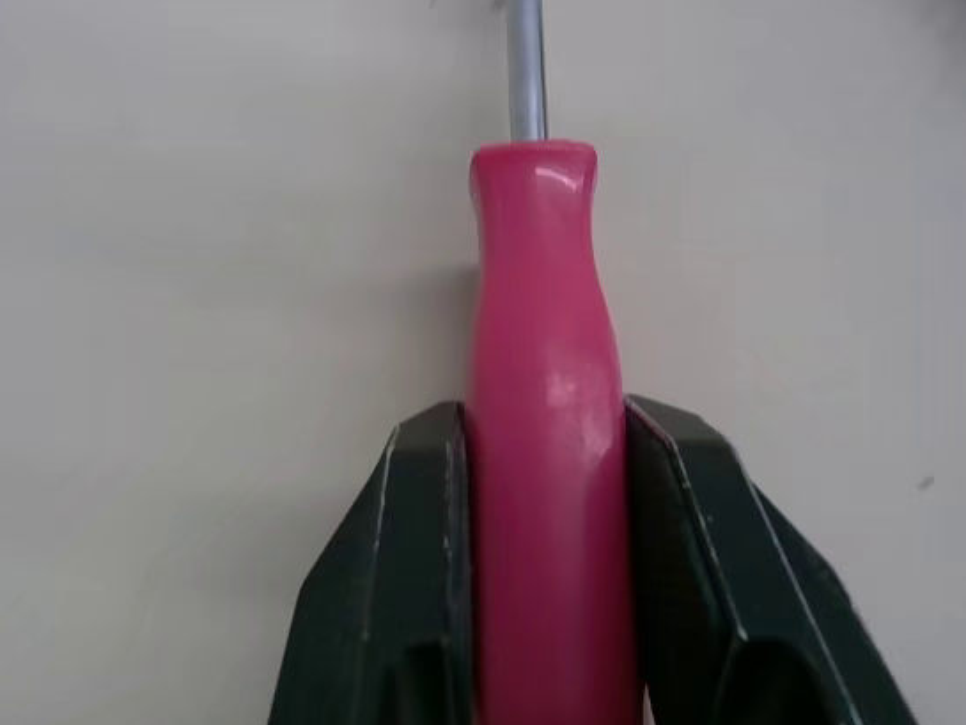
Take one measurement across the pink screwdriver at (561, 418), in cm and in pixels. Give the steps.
Physical span ≈ 1.9 cm
Opposite edges: (467, 423), (622, 415)
Apparent span = √((622 − 467)² + (423 − 415)²) = 155 px
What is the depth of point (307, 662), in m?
0.058
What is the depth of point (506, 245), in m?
0.095
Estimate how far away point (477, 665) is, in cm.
7.5
